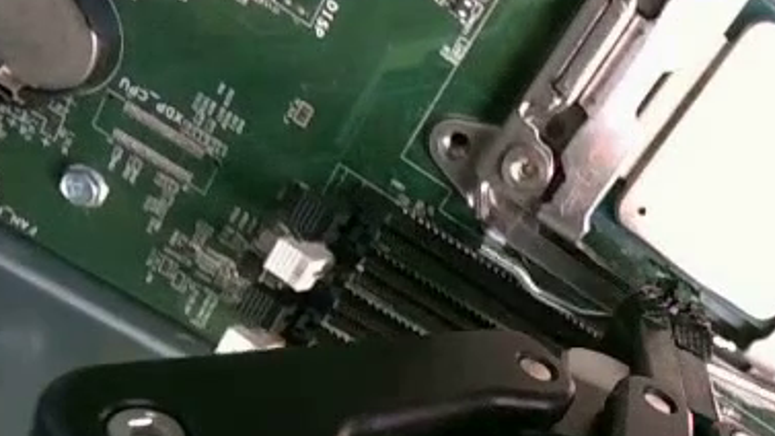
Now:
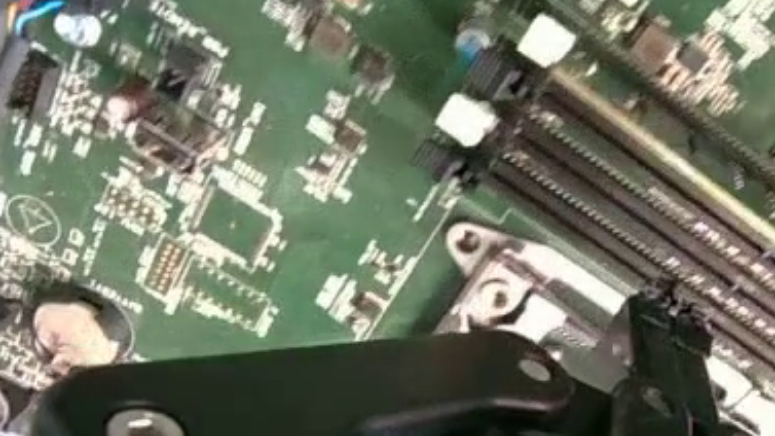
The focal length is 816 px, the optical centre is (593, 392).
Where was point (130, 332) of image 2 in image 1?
[119, 36]
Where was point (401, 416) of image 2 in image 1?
on the gripper
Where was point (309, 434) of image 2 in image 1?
on the gripper
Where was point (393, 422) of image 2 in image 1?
on the gripper
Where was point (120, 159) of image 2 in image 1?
out of view
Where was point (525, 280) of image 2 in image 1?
out of view
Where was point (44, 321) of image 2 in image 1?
out of view
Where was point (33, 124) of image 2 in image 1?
out of view
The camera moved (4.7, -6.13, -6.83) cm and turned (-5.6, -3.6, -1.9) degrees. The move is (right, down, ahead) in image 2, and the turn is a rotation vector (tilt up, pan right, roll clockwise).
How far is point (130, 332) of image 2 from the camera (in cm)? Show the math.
Same point in image 1: (119, 36)
Lens distortion: small
Corrected for the turn = (119, 36) rotated by (5.6, 3.6, 1.9) degrees = (177, -64)
Disparity in y = -64 - 332 = -396 px
Pixels from centre = -64 - 392 = -456 px
Depth = (focal length * move down - pixels from centre * move ahead) / disparity = (816 * (-6.13) - (-456) * (-6.83)) / (-396) = (-5002.08 - 3114.48) / (-396) = -8116.56 / (-396) = 20.5 cm
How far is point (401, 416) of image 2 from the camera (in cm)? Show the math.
Same point in image 1: it moves with the camera, so can't triangulate
Estimated depth ≈ 9.2 cm
